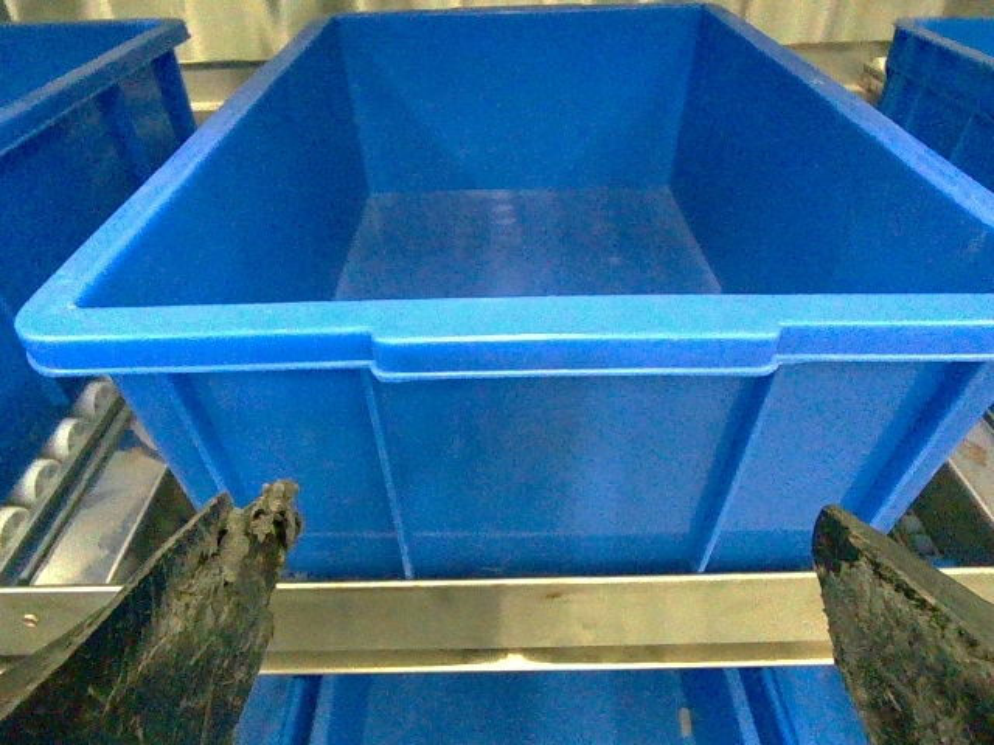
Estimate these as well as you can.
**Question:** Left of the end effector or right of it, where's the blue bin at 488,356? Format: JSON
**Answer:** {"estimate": "left"}

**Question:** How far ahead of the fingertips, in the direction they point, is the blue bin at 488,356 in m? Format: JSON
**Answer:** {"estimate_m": 0.079}

